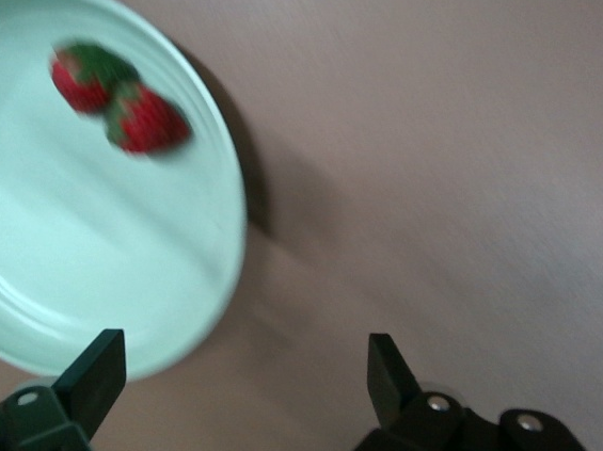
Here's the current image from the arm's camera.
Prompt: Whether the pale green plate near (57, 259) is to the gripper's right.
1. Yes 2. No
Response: 2

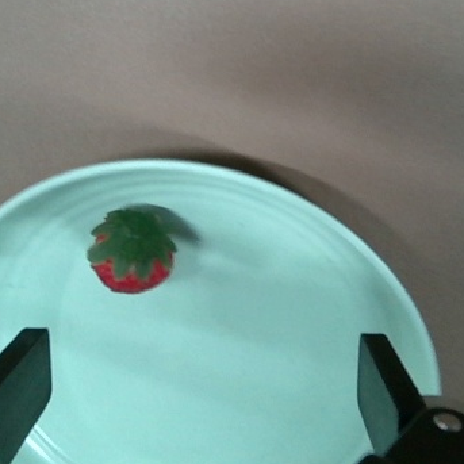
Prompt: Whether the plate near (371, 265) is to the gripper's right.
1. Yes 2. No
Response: 1

